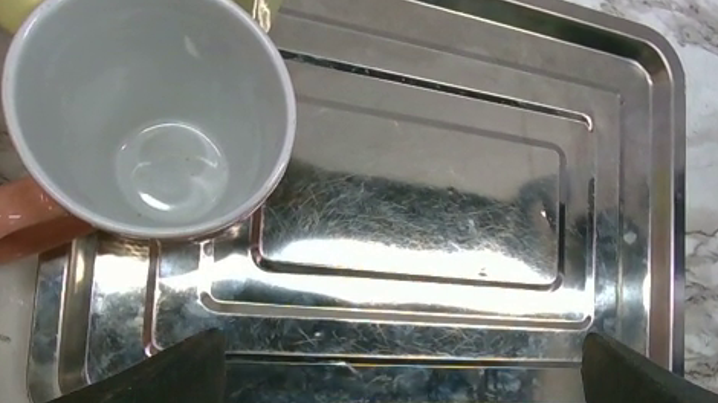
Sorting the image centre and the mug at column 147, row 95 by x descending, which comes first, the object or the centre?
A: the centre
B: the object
A
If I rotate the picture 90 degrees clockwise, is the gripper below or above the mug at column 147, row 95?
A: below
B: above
A
